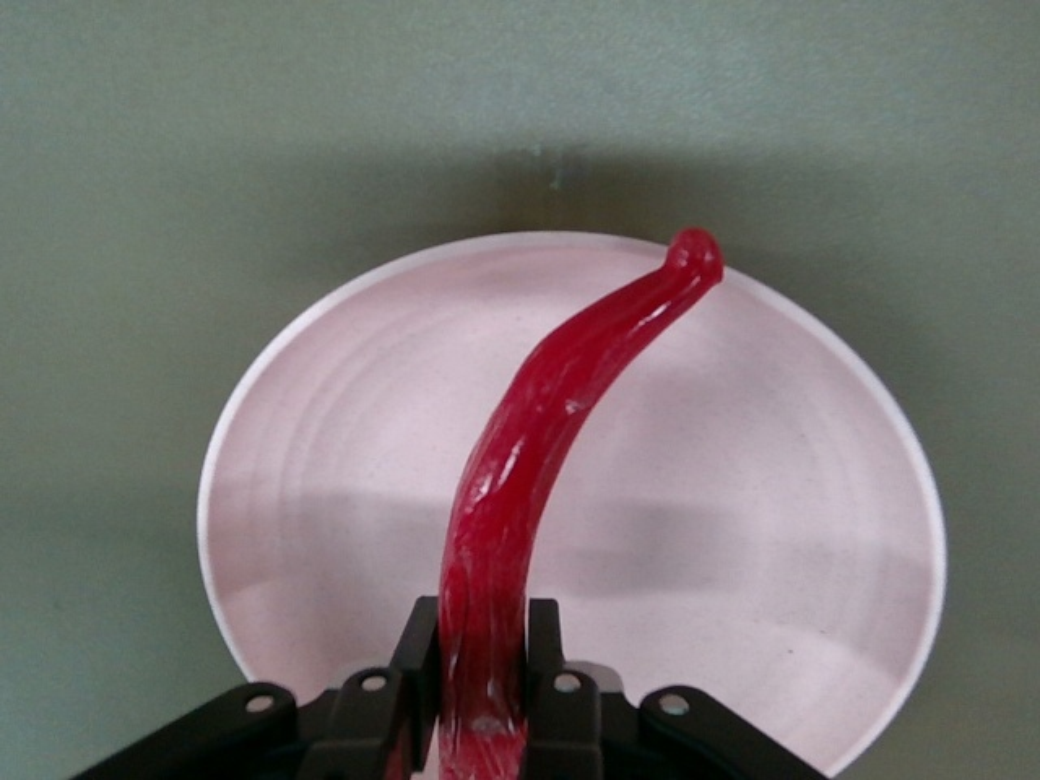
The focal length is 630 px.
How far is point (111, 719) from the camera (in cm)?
25.7
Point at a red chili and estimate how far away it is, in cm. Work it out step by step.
Location: (569, 372)
Endpoints: (440, 743), (630, 283)
Size in pixels = √((630 - 440)² + (743 - 283)²) = 498 px
Actual size ≈ 10.7 cm
Distance = focal length × actual size / size in pixels = 630 × 10.7 / 498 = 13.5 cm
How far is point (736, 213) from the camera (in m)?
0.159
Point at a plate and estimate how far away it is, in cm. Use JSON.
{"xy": [741, 545], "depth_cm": 18.8}
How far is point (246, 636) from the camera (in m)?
0.186
